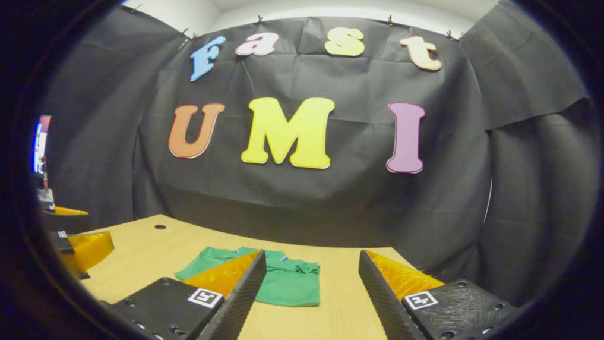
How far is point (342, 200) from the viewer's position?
667mm

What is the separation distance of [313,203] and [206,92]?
808mm

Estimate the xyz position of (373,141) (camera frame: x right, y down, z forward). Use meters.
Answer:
(0.265, -0.122, 0.661)

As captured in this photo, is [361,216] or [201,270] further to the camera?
[361,216]

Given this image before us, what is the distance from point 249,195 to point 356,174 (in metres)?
0.41

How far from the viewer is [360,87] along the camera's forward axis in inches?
28.11

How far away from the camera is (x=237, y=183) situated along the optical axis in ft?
2.36

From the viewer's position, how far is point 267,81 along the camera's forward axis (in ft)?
2.55

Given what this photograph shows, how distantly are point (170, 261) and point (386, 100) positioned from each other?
103.5cm

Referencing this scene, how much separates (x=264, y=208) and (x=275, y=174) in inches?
6.11

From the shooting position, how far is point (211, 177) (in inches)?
28.92

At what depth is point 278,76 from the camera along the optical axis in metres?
0.77

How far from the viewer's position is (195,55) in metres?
0.87

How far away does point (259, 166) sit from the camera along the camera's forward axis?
720 millimetres

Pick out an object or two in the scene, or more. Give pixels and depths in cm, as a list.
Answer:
- shirt (284, 287): 40.9 cm

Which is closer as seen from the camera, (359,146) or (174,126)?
(359,146)

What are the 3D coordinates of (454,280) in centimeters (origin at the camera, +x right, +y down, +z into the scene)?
(67.8, 58.0, 50.0)
